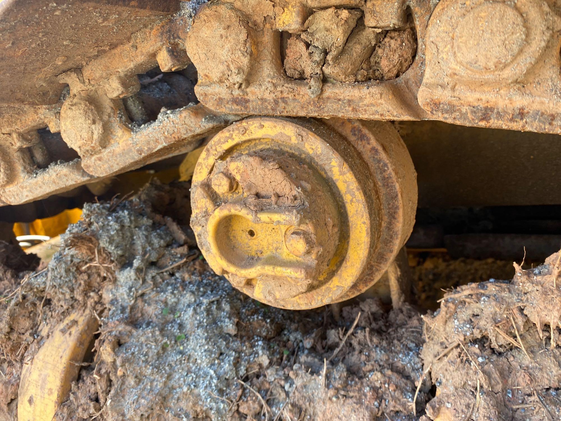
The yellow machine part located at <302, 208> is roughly 0.22 m across.
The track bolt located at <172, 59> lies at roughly 0.74 m from the camera.
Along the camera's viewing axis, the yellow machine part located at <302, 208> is 0.70 m out.
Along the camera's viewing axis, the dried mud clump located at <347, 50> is 0.65 m out.
